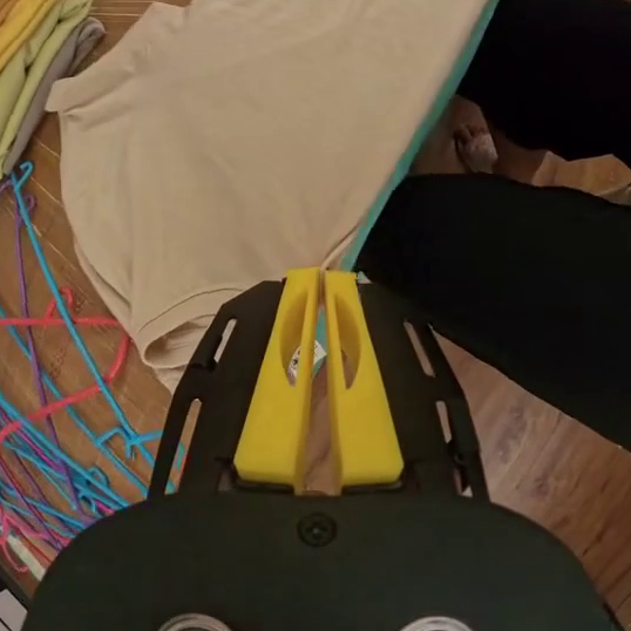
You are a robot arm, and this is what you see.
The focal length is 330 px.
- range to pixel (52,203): 29.7 cm
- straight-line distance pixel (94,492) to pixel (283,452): 34.5 cm
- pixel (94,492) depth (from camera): 27.7 cm
